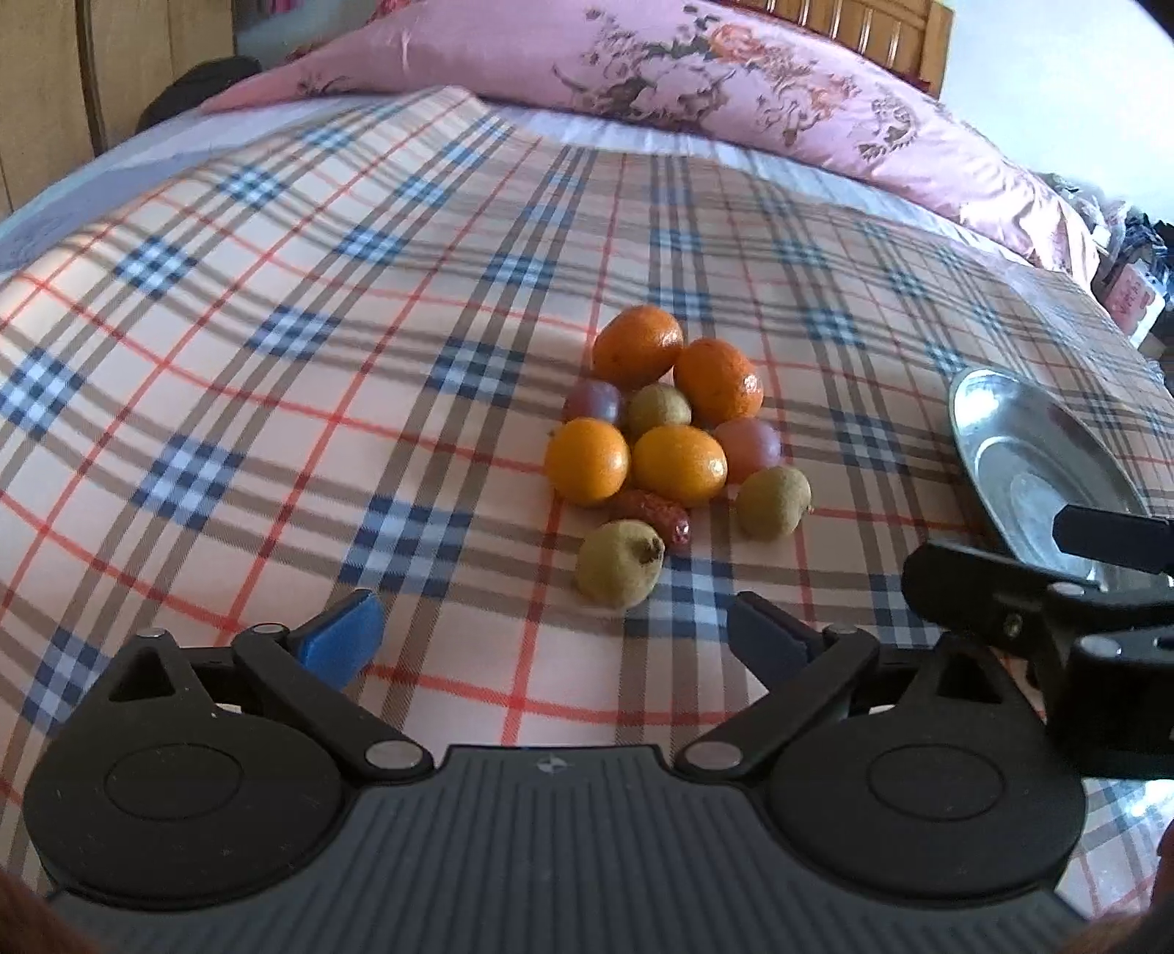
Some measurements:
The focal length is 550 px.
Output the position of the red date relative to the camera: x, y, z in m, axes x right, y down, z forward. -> (0.037, 0.018, 0.193)
